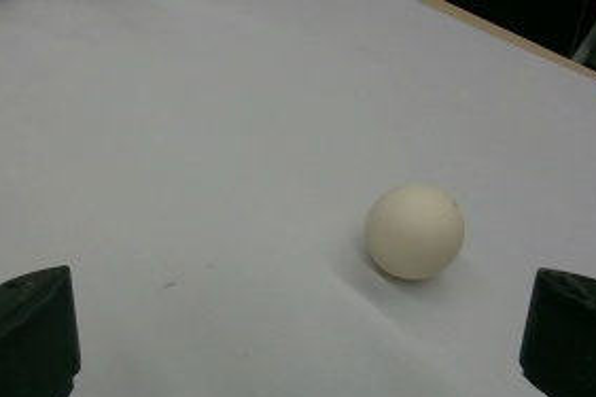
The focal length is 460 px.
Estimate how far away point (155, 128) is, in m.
0.245
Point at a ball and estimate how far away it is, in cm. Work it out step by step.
Location: (414, 232)
Opposite edges: (365, 232), (463, 232)
Apparent size = 463 - 365 = 98 px
Physical size ≈ 3.8 cm
Distance from the camera = focal length * physical size / apparent size = 460 * 3.8 / 98 = 17.8 cm
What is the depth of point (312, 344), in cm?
17.2
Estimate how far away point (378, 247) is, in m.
0.187
